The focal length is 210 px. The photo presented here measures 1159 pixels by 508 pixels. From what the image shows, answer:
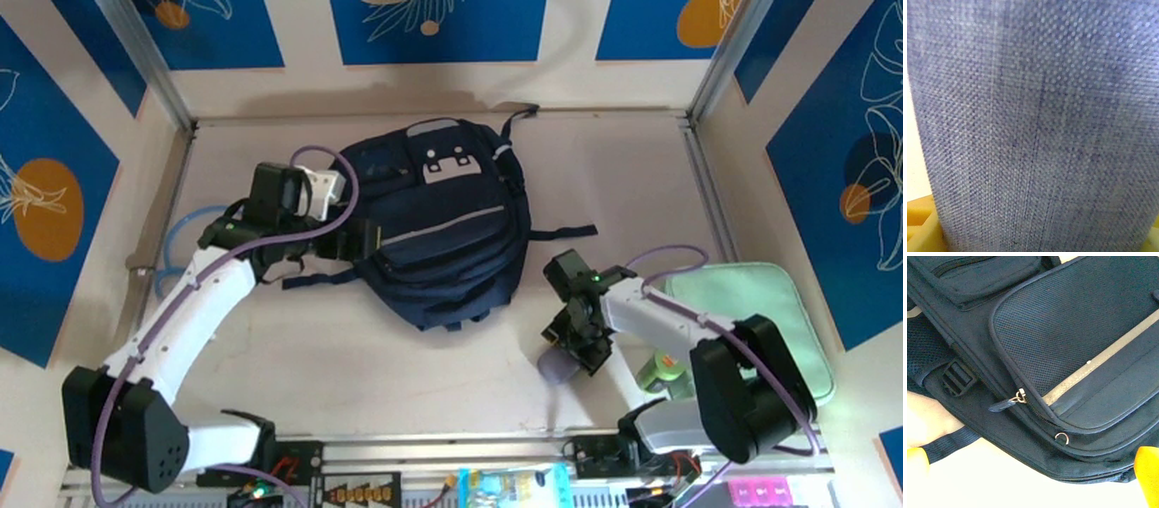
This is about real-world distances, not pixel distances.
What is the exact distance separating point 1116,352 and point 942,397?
0.600 ft

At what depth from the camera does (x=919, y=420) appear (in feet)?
0.780

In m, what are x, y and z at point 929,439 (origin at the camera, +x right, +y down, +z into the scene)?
(-0.121, 0.067, 0.237)

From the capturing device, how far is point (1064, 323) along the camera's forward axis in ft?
0.658

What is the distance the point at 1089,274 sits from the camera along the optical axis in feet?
0.741

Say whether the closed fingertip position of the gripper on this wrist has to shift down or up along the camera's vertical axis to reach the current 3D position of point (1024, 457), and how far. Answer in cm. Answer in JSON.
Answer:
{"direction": "down", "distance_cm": 4.4}

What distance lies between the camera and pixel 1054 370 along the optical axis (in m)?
0.184

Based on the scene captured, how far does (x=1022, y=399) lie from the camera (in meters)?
0.179

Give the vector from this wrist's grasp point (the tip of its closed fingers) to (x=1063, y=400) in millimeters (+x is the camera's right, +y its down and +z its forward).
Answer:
(27, -19, 84)

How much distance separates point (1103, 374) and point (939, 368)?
16.4 cm

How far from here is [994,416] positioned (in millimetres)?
218

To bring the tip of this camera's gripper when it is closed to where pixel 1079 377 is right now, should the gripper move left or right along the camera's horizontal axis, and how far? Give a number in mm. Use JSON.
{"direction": "right", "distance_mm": 43}

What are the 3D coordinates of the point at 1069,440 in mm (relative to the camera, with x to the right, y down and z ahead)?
(36, 57, 200)

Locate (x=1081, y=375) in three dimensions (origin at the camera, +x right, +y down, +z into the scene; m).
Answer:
(0.043, -0.006, 0.188)

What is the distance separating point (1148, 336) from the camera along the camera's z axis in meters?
0.223

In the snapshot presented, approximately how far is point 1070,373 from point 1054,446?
7.4cm

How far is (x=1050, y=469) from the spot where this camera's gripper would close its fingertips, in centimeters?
13.3

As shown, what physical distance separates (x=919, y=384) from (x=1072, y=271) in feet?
0.652

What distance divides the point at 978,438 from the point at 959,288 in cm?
16.8

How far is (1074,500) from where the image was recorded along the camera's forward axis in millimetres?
274

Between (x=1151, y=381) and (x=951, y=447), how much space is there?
231mm

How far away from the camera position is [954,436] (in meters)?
0.242
